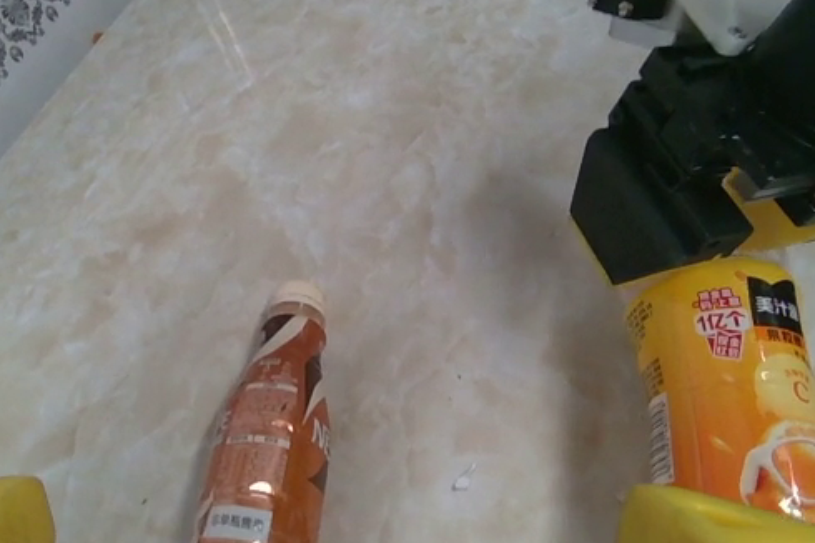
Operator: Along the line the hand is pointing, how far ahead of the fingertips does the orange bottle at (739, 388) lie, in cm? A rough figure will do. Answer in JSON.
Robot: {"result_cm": 11}
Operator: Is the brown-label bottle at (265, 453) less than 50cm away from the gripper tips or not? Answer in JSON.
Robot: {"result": true}
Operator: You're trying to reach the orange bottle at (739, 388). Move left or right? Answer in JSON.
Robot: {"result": "right"}
